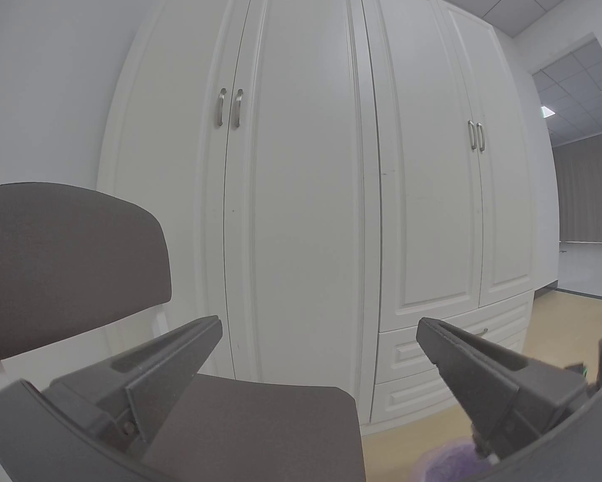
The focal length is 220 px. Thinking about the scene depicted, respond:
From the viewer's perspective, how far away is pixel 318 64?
49.0 centimetres

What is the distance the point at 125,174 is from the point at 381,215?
69.9cm

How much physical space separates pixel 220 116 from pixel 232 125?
0.040m

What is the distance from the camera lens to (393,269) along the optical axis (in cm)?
55.9

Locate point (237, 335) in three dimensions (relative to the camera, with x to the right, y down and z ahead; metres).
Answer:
(-0.166, 0.245, 0.539)

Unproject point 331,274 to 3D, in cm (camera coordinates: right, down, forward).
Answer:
(7.7, 8.4, 54.5)

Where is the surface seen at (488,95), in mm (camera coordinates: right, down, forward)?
(738, -557, 545)

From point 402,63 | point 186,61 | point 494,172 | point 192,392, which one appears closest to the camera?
point 192,392

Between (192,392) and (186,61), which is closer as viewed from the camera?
(192,392)

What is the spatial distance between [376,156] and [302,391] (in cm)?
57.2

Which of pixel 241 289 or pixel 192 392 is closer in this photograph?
pixel 192 392

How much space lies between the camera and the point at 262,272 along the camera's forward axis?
53.0 centimetres

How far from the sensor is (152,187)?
1.598 ft

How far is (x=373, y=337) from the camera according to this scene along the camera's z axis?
57.1 cm

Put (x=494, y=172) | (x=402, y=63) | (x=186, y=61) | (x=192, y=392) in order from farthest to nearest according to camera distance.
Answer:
(x=494, y=172) > (x=402, y=63) > (x=186, y=61) > (x=192, y=392)

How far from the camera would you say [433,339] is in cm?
8.0

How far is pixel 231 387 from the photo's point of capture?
0.377 meters

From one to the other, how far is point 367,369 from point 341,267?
330 mm

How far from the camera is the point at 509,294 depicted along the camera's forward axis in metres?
0.616

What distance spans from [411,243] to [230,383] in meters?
0.553

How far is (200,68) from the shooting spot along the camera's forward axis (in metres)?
0.464

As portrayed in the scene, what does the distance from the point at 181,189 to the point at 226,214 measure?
13.2cm

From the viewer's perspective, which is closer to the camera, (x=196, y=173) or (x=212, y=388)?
(x=212, y=388)
